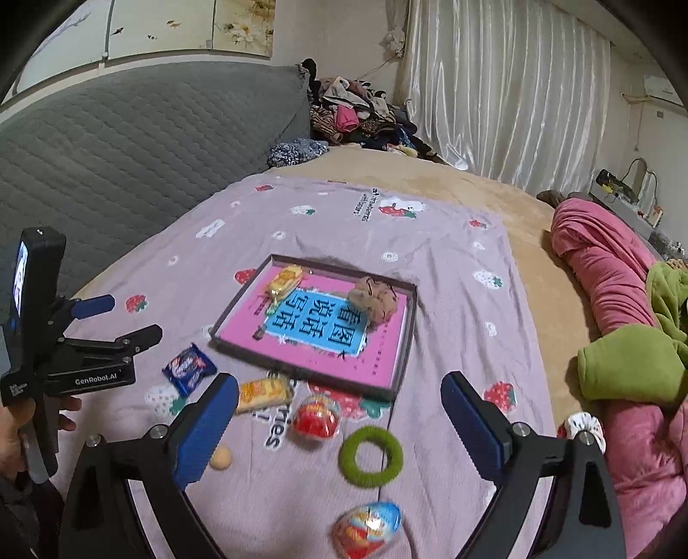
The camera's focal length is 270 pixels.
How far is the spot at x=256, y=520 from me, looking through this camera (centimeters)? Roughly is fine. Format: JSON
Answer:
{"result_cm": 21}
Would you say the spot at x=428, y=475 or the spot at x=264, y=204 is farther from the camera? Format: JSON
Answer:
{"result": "spot at x=264, y=204"}
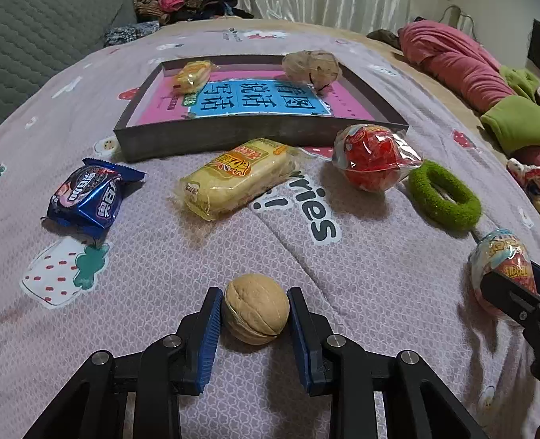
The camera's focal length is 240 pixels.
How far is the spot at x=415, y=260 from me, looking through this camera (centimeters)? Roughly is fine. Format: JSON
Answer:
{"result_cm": 14}
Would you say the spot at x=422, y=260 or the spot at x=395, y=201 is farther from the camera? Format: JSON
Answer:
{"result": "spot at x=395, y=201"}
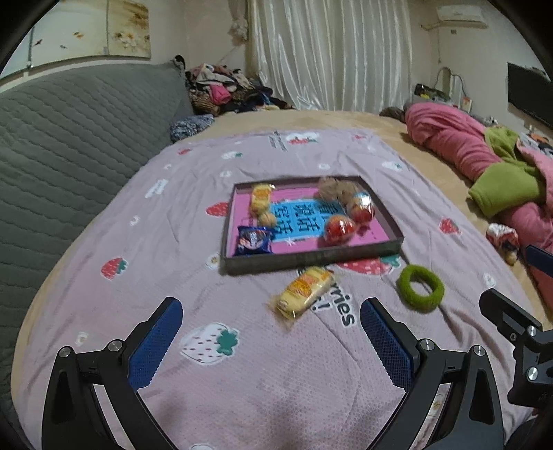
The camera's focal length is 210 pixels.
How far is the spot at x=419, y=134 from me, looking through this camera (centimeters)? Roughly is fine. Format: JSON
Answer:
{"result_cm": 72}
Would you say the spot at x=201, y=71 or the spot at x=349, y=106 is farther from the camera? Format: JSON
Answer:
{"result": "spot at x=349, y=106"}
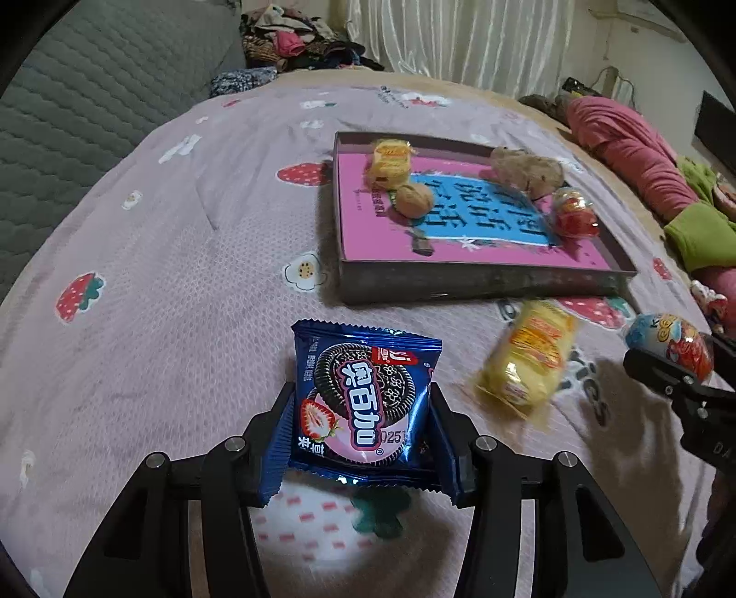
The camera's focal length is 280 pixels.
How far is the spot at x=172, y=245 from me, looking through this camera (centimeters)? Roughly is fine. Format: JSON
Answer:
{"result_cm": 19}
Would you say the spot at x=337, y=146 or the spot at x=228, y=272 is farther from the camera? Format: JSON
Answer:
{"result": "spot at x=337, y=146"}
